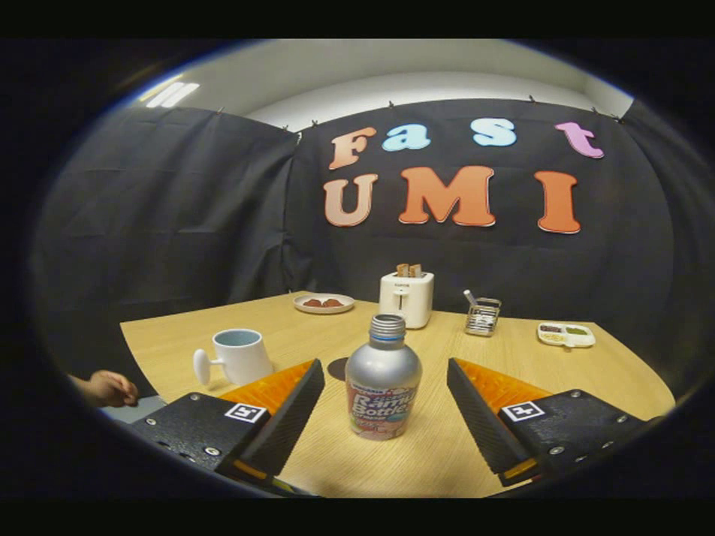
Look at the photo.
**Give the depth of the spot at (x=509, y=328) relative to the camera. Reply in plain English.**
58.3 centimeters from the camera.

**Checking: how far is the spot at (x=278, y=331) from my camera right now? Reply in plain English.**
I'd say 57.9 centimeters.

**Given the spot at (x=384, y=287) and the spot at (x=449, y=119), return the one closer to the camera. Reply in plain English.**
That's the spot at (x=384, y=287).

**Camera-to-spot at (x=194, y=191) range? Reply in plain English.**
Its depth is about 81.8 centimeters.

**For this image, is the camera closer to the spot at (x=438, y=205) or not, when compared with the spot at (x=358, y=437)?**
nope

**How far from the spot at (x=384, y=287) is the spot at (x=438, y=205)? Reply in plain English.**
The distance is about 46.0 centimeters.

